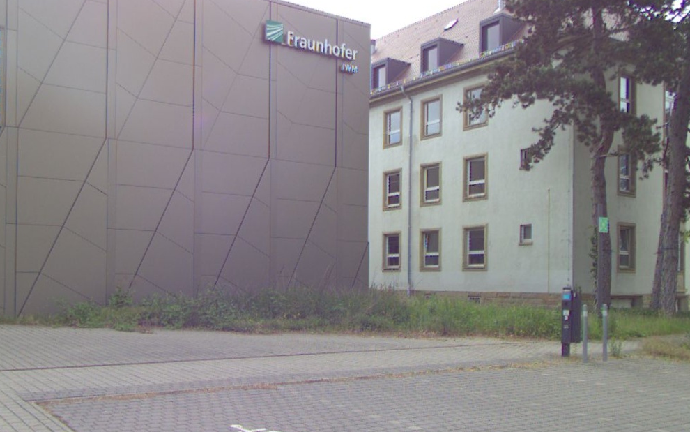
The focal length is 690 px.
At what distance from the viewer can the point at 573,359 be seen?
13.8 meters

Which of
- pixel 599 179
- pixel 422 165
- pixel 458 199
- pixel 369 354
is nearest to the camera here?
pixel 369 354

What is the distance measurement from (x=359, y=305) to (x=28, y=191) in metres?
9.39

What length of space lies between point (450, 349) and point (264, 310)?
19.4 feet

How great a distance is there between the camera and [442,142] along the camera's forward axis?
3814cm

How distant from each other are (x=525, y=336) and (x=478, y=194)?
18.9 metres

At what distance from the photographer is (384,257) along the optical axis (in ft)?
136

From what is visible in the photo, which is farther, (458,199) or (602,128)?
(458,199)

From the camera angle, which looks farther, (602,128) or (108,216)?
(602,128)

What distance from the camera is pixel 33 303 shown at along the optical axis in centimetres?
1695

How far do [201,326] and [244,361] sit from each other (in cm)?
525

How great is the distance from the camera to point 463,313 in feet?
64.1

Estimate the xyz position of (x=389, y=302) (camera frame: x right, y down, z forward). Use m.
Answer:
(1.21, 2.33, 19.51)

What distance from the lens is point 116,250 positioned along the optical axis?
1865 centimetres

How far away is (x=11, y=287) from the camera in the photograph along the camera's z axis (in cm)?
1665

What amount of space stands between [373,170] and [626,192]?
13371mm

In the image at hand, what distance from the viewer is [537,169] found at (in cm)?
3367

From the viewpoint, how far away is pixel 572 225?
3255 cm

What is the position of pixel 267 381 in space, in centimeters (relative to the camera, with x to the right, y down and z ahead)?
(-110, 225, 959)

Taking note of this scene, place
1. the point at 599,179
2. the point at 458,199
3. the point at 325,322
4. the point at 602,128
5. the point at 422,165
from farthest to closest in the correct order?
the point at 422,165, the point at 458,199, the point at 599,179, the point at 602,128, the point at 325,322

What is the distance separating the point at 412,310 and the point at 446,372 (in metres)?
8.04

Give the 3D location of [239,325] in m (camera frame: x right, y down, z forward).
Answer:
(-2.60, 2.59, 16.60)

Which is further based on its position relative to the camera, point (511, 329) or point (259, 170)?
point (259, 170)
